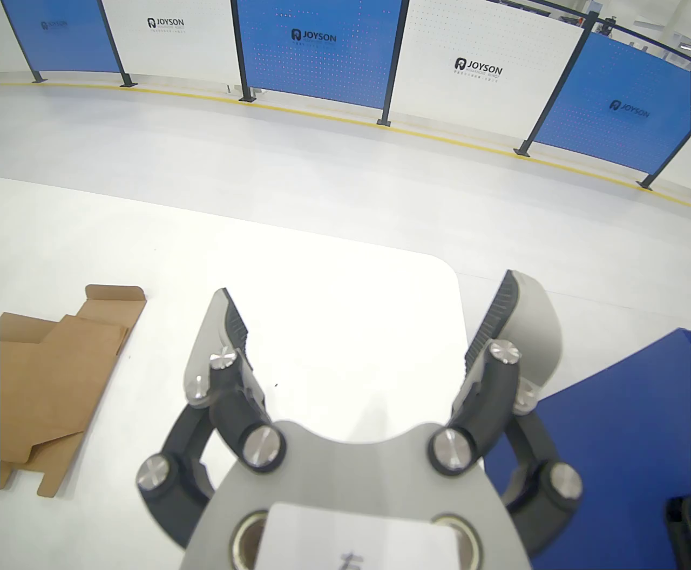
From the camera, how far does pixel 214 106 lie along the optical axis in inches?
101.62

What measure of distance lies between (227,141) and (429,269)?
2.33 m

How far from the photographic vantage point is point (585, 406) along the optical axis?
0.29 m

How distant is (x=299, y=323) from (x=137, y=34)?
153.26 inches

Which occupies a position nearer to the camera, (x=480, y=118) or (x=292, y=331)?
(x=292, y=331)

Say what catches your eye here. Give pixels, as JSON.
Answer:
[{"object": "carton", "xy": [54, 378]}]

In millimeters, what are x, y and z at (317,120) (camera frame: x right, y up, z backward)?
(-375, 1548, -2611)

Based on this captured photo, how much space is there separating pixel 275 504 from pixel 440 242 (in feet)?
5.34

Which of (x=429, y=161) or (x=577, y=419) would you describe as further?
(x=429, y=161)

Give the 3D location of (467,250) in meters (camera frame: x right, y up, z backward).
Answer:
(0.673, 0.123, -1.542)

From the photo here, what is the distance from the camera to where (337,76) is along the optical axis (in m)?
2.49

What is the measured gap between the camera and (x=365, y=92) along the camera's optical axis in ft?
8.37

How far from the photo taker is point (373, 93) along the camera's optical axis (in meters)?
2.54

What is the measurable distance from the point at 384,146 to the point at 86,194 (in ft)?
7.61

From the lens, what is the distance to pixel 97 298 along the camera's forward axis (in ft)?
1.02

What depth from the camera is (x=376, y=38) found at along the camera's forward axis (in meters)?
2.20

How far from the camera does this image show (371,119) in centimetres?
270.7

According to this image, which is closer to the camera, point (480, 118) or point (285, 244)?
point (285, 244)
